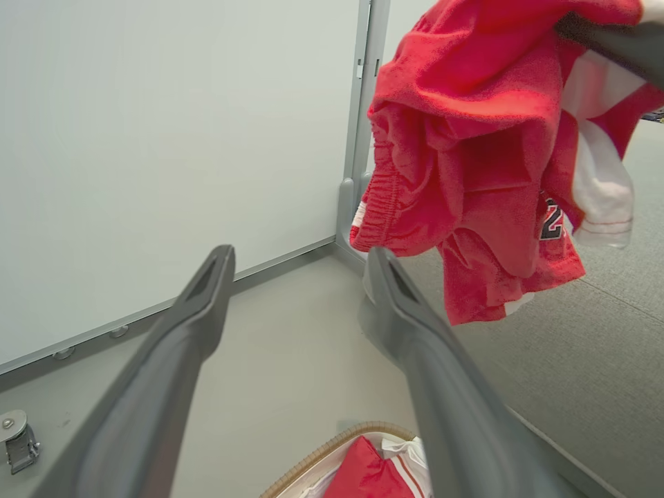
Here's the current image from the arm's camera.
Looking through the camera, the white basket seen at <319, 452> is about 37.3cm away.
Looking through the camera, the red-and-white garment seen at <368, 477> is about 37.4cm away.
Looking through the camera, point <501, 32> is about 12.5cm away.
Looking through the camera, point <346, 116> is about 70.2cm away.
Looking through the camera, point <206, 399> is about 54.3cm away.
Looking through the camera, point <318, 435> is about 52.2cm away.
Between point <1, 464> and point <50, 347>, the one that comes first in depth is point <1, 464>.
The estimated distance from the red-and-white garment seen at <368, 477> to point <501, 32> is 40.9cm.
